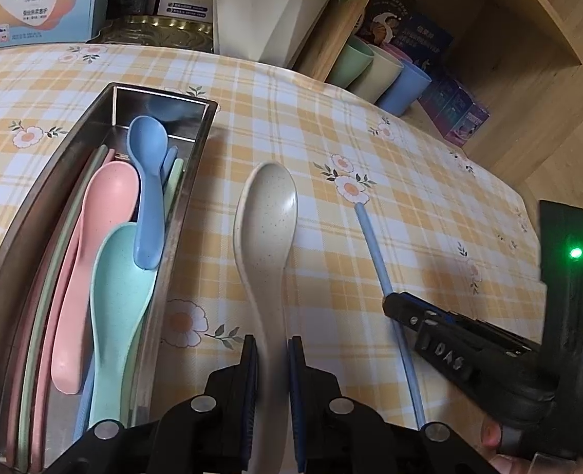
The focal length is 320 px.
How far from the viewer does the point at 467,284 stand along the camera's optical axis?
30.7 cm

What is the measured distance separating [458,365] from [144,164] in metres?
0.223

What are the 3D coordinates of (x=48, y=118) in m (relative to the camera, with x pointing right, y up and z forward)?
(-0.221, 0.116, 0.214)

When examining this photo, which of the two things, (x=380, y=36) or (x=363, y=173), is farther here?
(x=380, y=36)

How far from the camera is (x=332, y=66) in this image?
388 millimetres

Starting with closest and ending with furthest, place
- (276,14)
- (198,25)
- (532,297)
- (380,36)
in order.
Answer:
(276,14)
(532,297)
(198,25)
(380,36)

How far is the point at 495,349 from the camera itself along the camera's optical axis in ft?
0.404

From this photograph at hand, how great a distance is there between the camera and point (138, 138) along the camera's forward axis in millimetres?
219

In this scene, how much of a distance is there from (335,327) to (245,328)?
0.211 ft

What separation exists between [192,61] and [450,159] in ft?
1.434

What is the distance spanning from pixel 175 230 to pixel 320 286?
112 mm

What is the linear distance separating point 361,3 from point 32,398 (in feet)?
1.575

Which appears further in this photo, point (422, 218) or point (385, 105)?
point (385, 105)

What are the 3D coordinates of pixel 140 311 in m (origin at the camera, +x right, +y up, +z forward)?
(-0.077, -0.038, 0.146)

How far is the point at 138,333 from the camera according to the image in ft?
0.461

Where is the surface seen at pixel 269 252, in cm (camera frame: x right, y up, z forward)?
(-0.9, -0.6, 13.3)

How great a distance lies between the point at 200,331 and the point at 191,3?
0.631 m

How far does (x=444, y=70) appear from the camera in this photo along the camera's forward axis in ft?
2.032

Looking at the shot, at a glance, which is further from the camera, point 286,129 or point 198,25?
point 198,25

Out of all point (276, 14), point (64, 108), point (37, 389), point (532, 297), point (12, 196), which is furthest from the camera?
point (532, 297)

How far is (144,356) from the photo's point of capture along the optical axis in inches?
4.55

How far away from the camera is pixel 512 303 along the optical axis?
0.335m

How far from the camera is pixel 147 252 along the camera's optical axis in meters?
0.153
